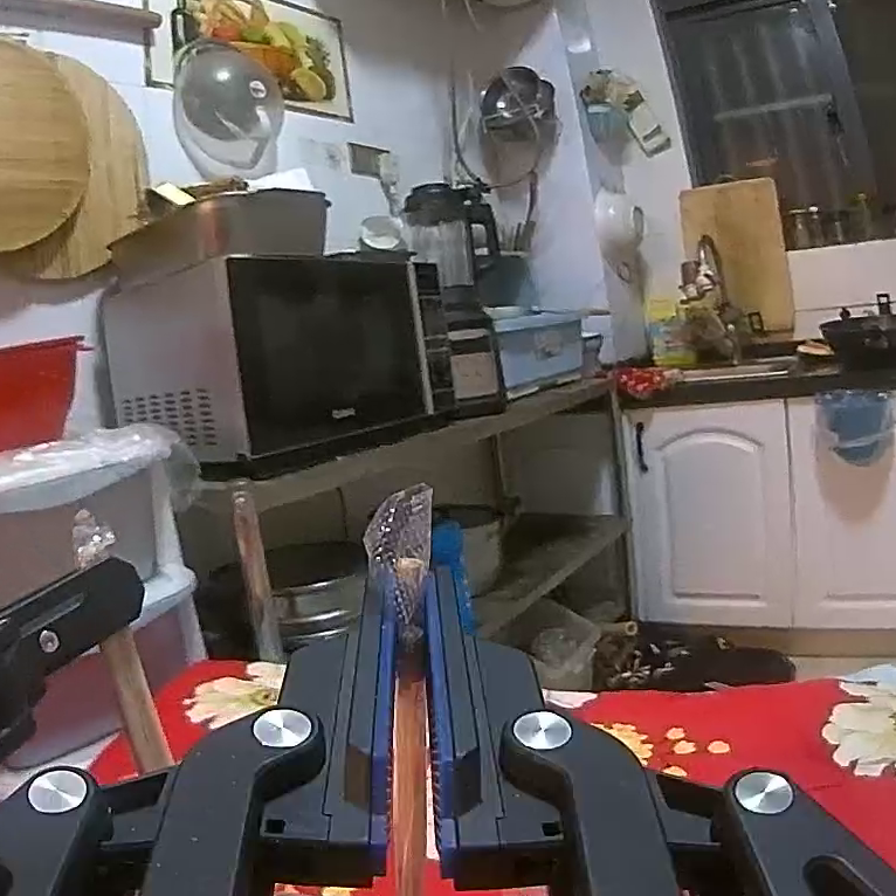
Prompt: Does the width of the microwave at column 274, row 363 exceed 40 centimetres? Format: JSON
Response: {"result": false}

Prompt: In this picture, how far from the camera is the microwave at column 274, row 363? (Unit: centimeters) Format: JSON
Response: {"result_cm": 91.7}

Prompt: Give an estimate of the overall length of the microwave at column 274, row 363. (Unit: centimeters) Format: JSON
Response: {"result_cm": 55.5}

